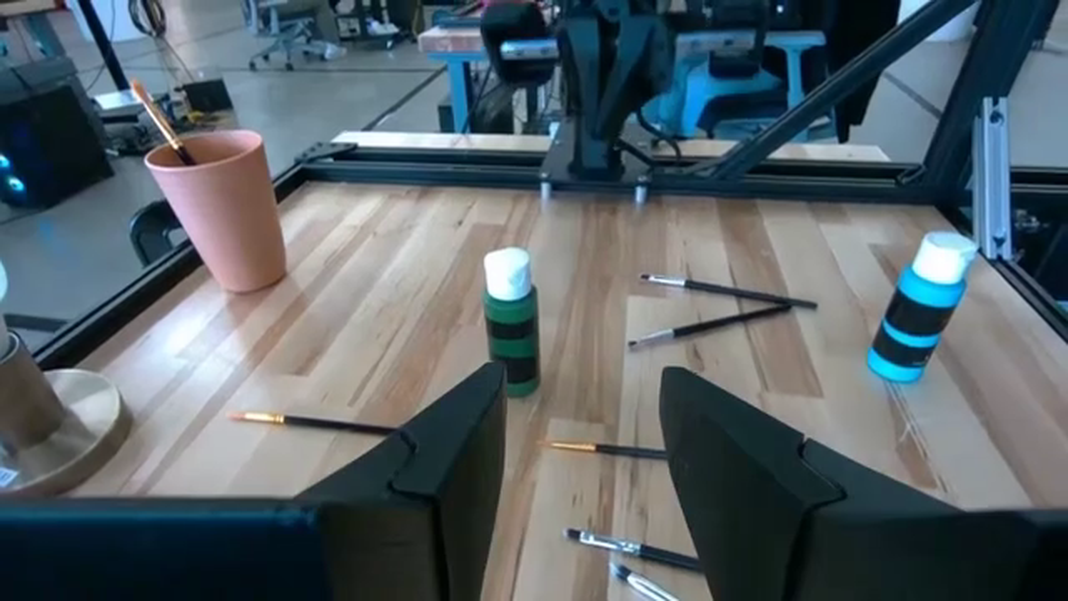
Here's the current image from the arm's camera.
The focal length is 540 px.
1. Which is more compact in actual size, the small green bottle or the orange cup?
the small green bottle
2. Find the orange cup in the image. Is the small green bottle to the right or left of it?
right
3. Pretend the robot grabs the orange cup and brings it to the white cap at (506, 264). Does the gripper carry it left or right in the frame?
right
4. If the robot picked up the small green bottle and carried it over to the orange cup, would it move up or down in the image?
up
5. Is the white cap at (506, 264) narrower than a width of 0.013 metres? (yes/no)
no
